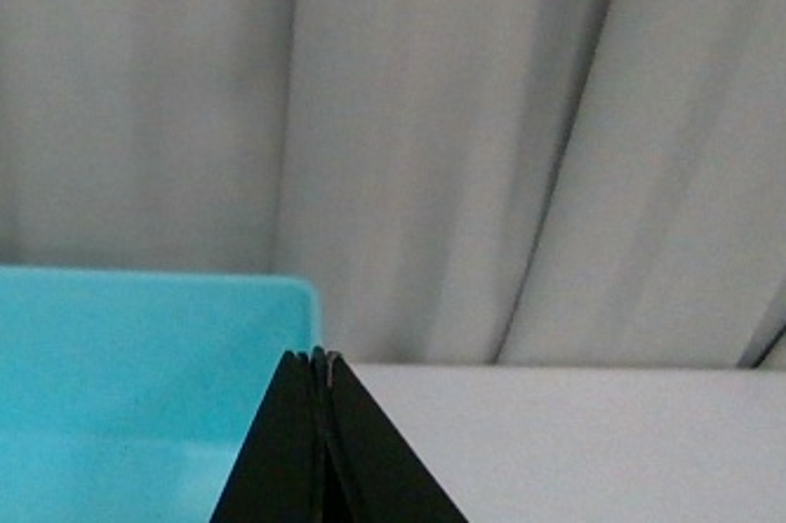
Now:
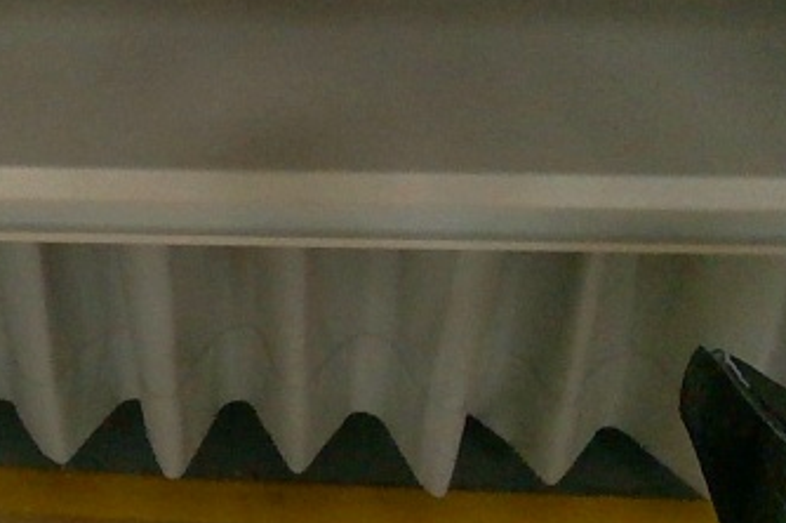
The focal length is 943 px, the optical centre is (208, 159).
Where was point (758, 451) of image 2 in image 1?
on the gripper
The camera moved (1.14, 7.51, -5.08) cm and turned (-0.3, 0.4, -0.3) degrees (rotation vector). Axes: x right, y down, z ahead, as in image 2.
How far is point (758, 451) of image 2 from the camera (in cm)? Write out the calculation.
Same point in image 1: it moves with the camera, so can't triangulate
Depth by eye ~ 8.7 cm
